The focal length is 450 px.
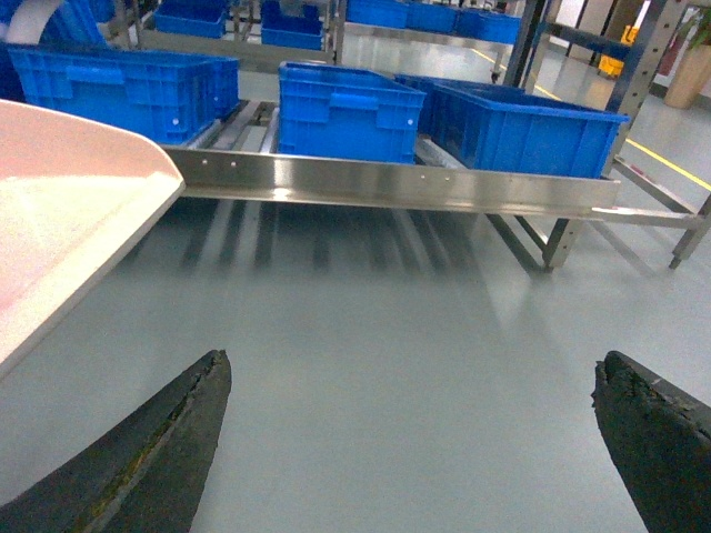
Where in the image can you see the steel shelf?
(389,183)

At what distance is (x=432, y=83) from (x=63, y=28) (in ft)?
3.67

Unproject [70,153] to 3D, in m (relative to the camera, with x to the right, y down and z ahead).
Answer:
(-0.193, -0.081, 0.293)

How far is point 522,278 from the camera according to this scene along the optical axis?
1389 millimetres

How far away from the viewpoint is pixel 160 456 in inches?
2.97

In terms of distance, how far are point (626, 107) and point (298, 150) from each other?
85.4 cm

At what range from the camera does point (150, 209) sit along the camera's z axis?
279 millimetres

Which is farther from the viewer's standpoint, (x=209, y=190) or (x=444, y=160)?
(x=444, y=160)

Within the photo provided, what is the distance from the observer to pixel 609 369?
0.313 feet

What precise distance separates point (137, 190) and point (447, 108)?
1.10 metres

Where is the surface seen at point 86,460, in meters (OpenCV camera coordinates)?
(-0.043, 0.029, 0.069)

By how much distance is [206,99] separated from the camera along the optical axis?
117.8 centimetres

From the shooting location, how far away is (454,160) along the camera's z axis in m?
1.19

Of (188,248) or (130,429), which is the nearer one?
(130,429)

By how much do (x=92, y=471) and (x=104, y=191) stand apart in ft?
0.90

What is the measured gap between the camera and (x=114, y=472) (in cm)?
6.5

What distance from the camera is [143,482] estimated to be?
72mm

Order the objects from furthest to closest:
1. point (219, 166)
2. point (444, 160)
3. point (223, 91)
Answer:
point (223, 91) → point (444, 160) → point (219, 166)
